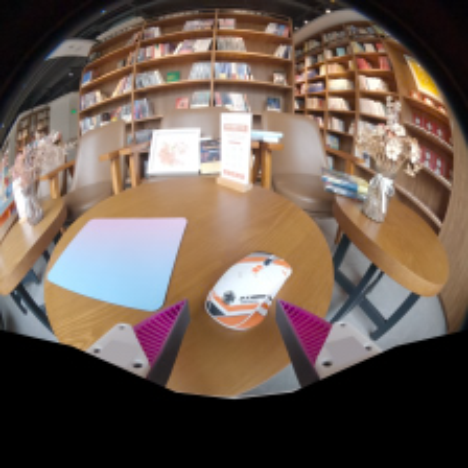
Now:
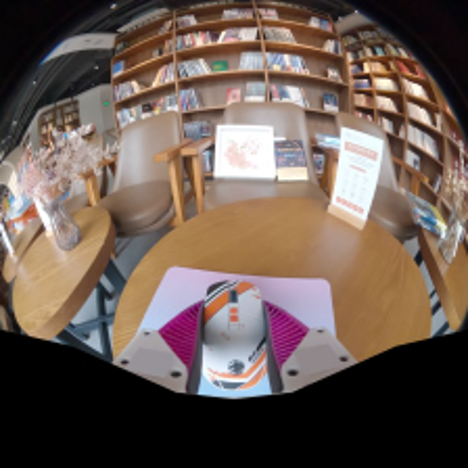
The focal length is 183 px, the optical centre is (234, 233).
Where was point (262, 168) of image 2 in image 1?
[188, 164]
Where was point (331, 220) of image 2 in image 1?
[216, 188]
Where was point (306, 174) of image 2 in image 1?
hidden
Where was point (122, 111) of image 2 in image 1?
[84, 120]
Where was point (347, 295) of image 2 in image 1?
[202, 228]
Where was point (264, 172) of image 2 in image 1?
[189, 167]
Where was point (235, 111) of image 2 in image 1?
[171, 117]
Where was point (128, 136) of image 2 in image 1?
[85, 142]
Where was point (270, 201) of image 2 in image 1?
[172, 180]
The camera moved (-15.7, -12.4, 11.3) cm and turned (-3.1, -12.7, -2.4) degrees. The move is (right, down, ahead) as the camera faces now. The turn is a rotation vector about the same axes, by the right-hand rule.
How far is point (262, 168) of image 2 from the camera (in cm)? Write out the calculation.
Match in image 1: (188, 164)
Lens distortion: too large to triangulate
Depth ≈ 82.1 cm
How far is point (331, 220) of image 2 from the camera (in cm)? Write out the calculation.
Match in image 1: (216, 188)
Lens distortion: too large to triangulate
Depth ≈ 38.0 cm
